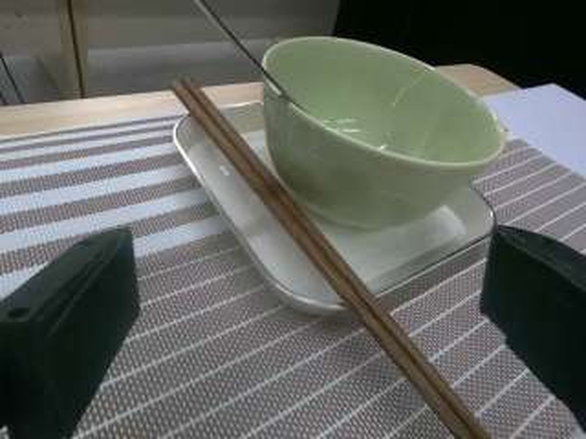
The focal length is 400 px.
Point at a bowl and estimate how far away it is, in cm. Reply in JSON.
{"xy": [392, 138], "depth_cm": 24.9}
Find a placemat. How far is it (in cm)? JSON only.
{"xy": [237, 368], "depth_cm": 15.1}
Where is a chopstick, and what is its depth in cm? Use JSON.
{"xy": [429, 377], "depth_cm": 13.9}
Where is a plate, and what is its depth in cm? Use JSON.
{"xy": [389, 253], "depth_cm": 20.6}
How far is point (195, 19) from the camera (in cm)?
141.4
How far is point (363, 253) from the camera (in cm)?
20.2
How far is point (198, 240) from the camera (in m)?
0.19
